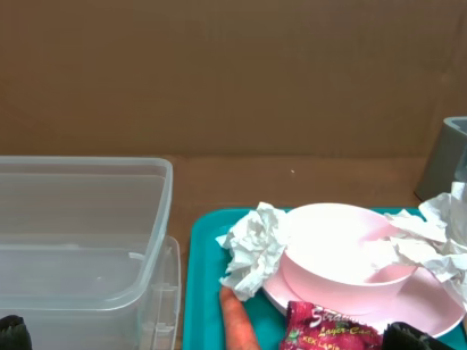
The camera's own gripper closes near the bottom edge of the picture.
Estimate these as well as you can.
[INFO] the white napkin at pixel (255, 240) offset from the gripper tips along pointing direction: 0.183m.
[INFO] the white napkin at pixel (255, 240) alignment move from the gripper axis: 0.039m right and 0.083m down.
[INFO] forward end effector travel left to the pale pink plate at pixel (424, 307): 0.169m.
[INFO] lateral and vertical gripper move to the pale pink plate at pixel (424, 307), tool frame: 0.183m right and 0.140m down.
